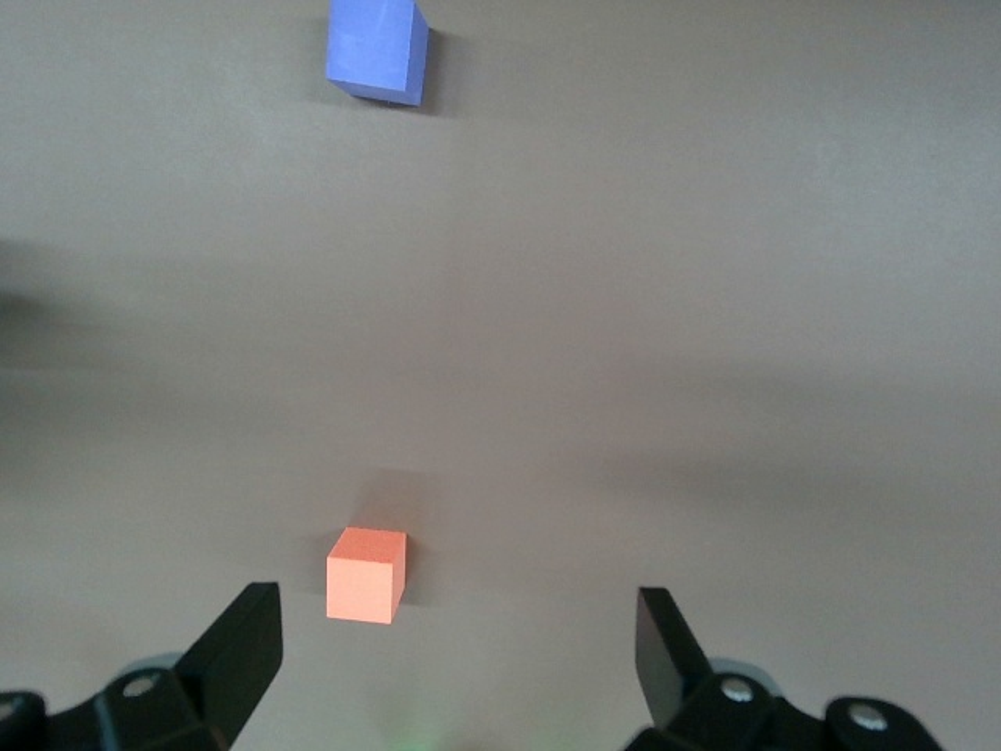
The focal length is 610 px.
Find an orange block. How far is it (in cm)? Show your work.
Pixel: (365, 571)
Edges: (360, 622), (370, 528)
Apparent size = √((370 - 360)² + (622 - 528)²) = 95 px
Real size ≈ 8.5 cm
Distance = focal length × real size / apparent size = 610 × 8.5 / 95 = 54.6 cm
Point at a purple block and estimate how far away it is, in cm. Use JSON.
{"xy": [379, 49], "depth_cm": 43.2}
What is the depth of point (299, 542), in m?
0.604
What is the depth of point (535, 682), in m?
0.635
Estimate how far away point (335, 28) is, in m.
0.430
